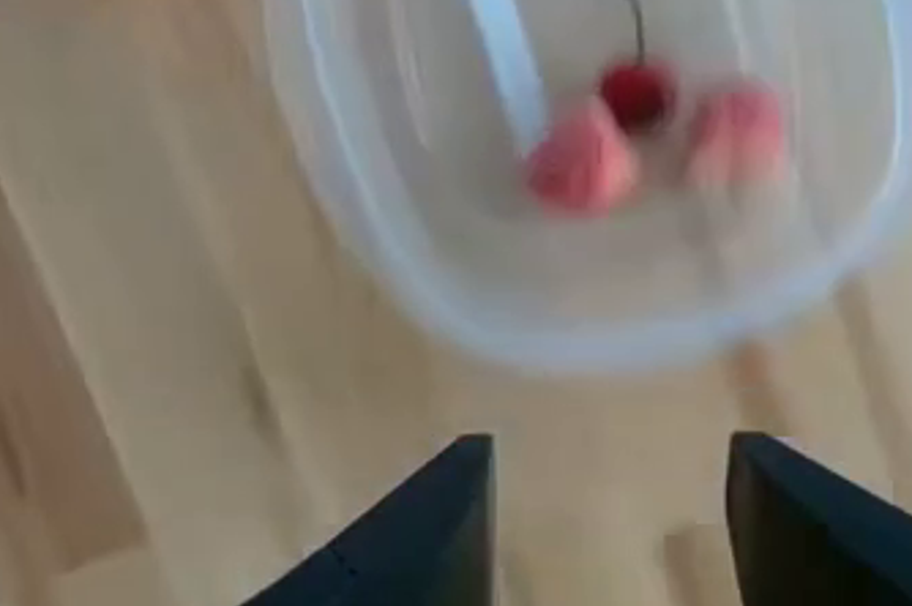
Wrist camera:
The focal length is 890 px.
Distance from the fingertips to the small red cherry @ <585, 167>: 159 millimetres.
